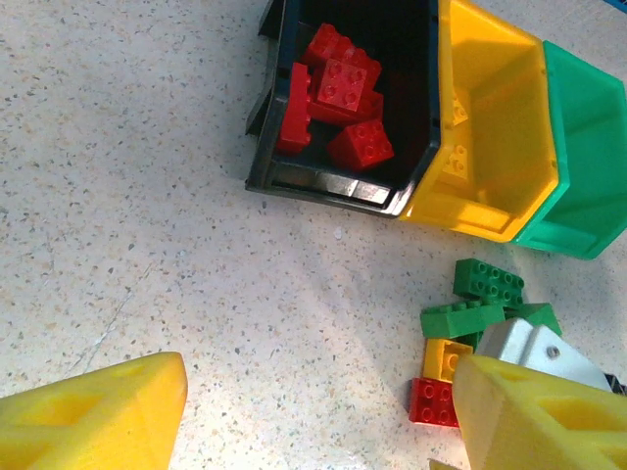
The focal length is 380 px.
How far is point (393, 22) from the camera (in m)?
0.321
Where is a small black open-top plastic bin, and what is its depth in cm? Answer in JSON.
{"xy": [395, 29], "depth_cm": 32.6}
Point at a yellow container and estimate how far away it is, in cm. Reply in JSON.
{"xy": [491, 175], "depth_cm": 35.9}
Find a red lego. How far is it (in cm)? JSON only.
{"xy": [432, 406], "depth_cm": 28.6}
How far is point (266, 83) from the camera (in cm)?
27.2
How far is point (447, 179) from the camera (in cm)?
34.5
